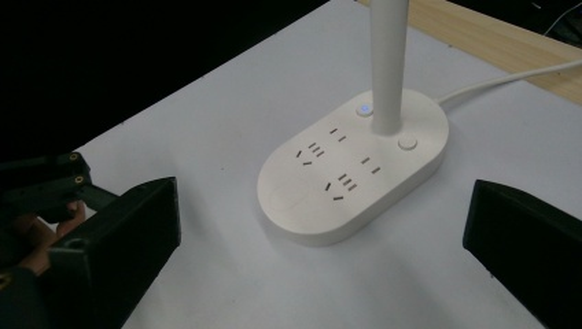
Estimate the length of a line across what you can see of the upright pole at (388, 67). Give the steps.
Actual span ~ 2.1 cm
Edge pixels: (372, 67), (404, 67)
Apparent span = 404 - 372 = 32 px
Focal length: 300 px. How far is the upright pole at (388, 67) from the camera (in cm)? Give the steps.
Distance = focal length * actual span / apparent span = 300 * 2.1 / 32 = 19.7 cm
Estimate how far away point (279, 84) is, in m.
0.38
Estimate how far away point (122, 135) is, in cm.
40.2
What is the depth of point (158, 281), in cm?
26.7
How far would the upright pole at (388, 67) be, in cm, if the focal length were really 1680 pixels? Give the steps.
Distance = focal length * actual span / apparent span = 1680 * 2.1 / 32 = 110.2 cm
